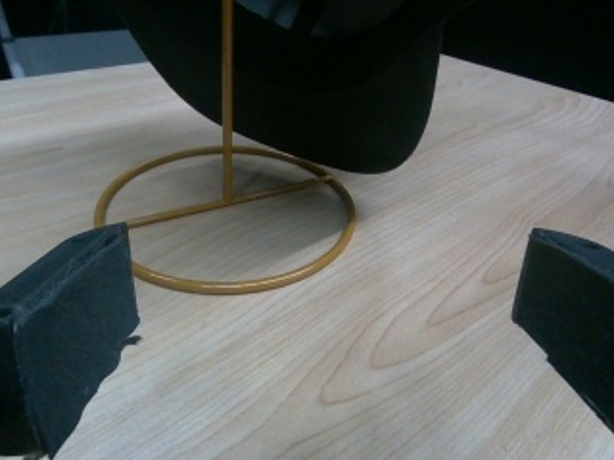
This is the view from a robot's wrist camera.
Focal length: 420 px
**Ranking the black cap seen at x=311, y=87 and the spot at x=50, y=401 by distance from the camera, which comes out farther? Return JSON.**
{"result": "black cap seen at x=311, y=87"}

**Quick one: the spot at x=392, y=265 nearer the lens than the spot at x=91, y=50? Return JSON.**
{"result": true}

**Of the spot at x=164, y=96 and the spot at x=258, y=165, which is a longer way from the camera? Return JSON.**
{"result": "spot at x=164, y=96"}

